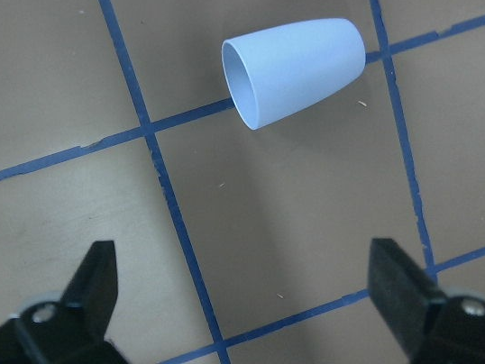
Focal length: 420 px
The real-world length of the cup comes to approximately 11.9 cm.
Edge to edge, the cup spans 6.9 cm.
